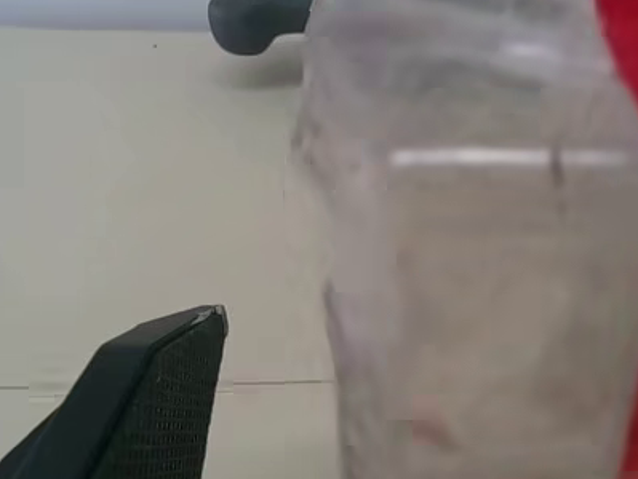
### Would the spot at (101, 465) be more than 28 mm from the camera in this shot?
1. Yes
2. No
1

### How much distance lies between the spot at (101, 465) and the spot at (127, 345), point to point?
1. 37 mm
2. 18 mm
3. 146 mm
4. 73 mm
2

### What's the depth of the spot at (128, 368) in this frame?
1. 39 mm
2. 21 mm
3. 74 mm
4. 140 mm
3

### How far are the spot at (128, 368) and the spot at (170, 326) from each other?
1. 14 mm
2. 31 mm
1

